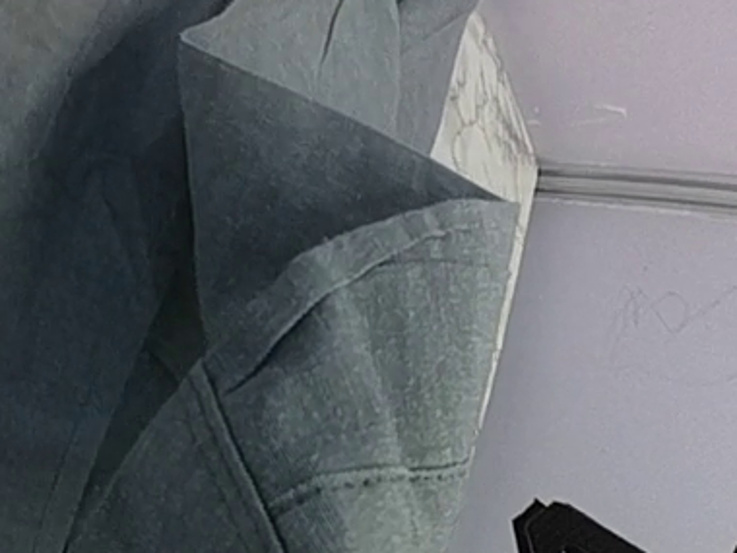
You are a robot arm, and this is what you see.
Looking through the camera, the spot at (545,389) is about 25 inches away.
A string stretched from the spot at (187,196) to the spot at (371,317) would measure 5 inches.
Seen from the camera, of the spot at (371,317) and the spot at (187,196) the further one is the spot at (187,196).
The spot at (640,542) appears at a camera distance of 20 inches.
